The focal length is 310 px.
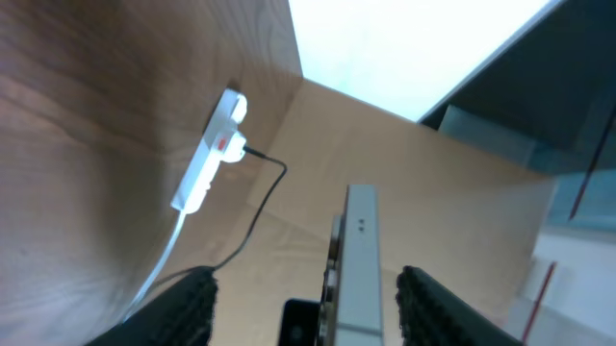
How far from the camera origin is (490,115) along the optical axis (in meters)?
0.846

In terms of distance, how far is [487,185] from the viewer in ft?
2.746

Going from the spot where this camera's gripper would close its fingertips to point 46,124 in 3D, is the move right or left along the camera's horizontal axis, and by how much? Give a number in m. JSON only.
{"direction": "left", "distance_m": 0.199}

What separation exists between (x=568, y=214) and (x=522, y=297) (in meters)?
0.794

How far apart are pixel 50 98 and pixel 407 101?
717 mm

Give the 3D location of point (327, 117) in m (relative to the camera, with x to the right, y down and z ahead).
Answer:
(0.050, -0.163, 0.918)

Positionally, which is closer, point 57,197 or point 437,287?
point 437,287

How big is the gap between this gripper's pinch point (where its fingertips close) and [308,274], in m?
0.813

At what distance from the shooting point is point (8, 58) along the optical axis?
0.193 metres

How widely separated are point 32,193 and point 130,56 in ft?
0.464

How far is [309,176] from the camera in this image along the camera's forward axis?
903mm

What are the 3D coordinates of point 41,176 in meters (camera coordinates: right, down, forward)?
(-0.217, 0.003, 0.250)

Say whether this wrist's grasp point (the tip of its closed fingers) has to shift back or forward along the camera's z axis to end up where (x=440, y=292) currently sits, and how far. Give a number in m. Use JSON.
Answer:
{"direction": "back", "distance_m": 0.018}

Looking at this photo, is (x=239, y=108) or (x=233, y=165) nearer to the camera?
(x=239, y=108)

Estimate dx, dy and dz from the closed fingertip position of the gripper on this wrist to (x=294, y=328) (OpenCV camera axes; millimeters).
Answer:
(-10, 69, 111)

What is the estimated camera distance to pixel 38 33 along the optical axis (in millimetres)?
204

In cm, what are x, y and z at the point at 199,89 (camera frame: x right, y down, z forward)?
(-15.1, -11.4, 42.4)

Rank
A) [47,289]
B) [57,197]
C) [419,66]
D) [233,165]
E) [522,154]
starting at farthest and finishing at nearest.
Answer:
1. [522,154]
2. [233,165]
3. [419,66]
4. [47,289]
5. [57,197]

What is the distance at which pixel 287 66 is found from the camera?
75.2 cm

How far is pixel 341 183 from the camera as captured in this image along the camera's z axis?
887 mm

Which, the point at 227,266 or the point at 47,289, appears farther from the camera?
the point at 227,266

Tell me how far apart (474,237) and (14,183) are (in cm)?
90.1

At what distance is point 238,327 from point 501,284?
0.716 meters

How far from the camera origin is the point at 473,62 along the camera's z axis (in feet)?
1.695

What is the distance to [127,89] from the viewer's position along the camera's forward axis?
29.8cm

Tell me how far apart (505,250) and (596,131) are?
2.622 m

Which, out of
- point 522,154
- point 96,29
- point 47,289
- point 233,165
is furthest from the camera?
point 522,154
